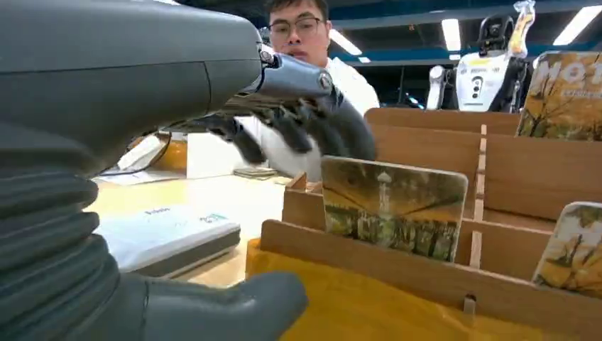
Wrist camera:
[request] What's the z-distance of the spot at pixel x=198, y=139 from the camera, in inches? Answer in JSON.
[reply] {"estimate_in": 23.3}
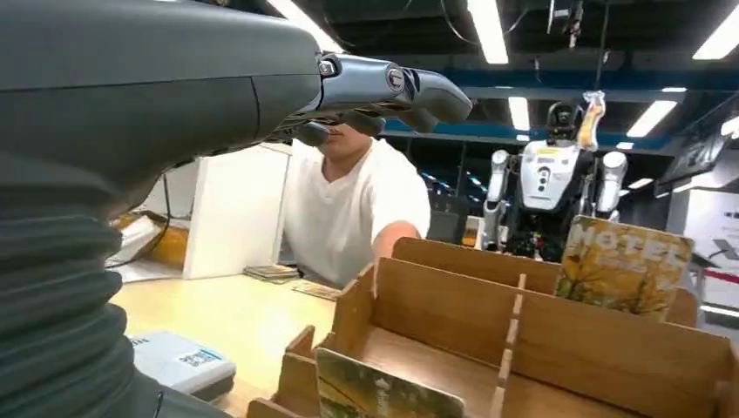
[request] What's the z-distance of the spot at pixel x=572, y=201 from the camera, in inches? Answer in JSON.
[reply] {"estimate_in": 73.7}
